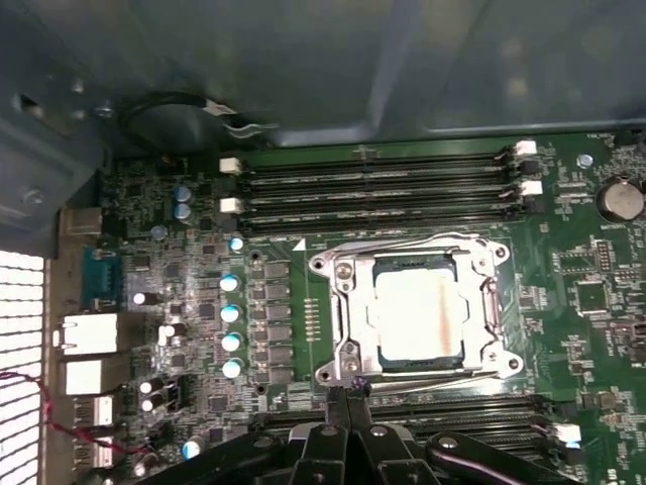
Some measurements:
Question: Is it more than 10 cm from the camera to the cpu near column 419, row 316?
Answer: Yes.

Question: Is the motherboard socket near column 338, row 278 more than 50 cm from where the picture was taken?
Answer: No.

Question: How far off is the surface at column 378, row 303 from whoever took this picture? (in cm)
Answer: 19.8 cm.

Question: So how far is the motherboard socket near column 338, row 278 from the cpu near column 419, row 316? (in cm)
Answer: 4.4 cm.

